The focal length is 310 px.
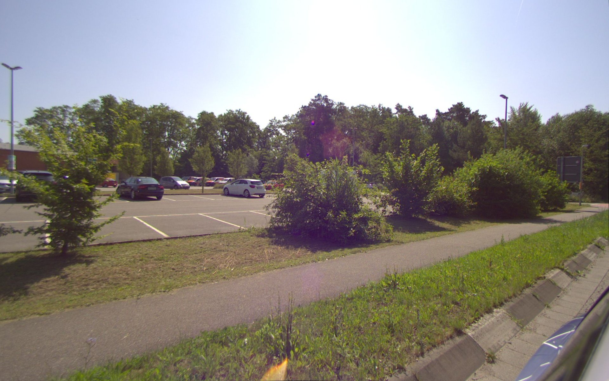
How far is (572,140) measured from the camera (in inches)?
1978

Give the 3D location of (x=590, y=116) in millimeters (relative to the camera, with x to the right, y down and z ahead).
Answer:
(44724, -10425, 48632)

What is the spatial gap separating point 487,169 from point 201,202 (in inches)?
662

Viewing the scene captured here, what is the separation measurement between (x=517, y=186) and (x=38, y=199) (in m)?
21.2

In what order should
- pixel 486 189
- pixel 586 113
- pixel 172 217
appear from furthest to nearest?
pixel 586 113 → pixel 486 189 → pixel 172 217

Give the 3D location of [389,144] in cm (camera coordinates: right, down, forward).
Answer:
(1768, -804, 6208)

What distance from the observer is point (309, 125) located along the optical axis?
240ft

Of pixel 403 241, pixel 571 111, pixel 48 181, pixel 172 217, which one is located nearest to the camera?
pixel 48 181

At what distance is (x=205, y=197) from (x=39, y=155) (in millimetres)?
17387

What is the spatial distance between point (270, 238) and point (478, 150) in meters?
48.8

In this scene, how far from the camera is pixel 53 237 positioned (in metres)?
6.25

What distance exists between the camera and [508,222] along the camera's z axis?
15.1m

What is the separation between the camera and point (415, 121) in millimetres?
60638

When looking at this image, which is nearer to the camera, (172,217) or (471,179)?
(172,217)

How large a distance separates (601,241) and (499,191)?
1023 cm

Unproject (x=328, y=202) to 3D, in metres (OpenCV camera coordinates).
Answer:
(0.95, 0.52, 10.78)

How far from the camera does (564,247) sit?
270 inches

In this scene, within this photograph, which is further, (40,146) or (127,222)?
(127,222)

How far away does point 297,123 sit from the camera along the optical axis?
75.6 metres

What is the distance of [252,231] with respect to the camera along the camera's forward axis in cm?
1003

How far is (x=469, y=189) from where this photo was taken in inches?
736

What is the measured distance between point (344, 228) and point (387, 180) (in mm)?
5815

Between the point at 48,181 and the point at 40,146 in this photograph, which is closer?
the point at 40,146
